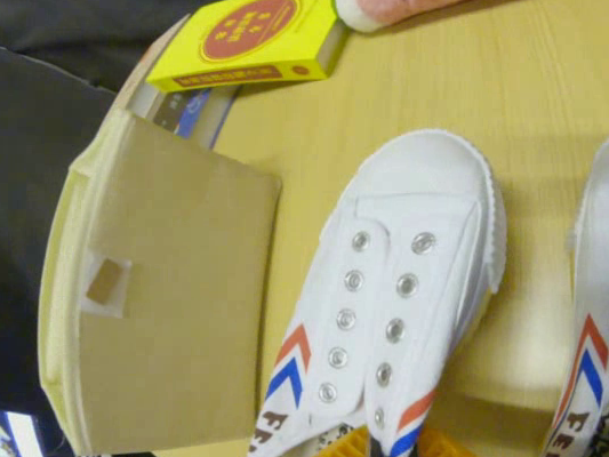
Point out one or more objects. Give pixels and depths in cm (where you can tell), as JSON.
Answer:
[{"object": "yellow carton", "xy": [255, 35], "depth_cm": 37.1}, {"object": "small lit screen", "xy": [9, 455]}, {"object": "tan storage box", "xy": [163, 301], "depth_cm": 24.6}]

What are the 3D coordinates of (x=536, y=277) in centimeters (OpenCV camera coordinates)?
(12.7, 2.9, 17.3)

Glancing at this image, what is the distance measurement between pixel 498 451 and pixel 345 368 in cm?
12.3

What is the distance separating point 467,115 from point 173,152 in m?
0.218

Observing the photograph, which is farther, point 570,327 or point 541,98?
point 541,98

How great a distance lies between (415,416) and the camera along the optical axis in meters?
0.103

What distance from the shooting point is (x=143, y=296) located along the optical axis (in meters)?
0.235

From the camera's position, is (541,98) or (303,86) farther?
(303,86)

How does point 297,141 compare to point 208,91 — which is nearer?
point 297,141

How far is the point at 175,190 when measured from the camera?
0.261 metres

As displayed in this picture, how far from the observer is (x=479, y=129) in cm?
23.1

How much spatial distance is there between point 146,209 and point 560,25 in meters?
0.360

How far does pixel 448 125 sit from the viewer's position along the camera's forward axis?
0.250m

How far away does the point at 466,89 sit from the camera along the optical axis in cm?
24.8

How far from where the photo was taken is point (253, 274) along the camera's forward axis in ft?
1.018

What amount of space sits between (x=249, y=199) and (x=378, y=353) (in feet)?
0.725

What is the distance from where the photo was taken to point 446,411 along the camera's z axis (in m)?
0.182

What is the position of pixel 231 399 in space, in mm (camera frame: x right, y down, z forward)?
(-70, 157, 272)
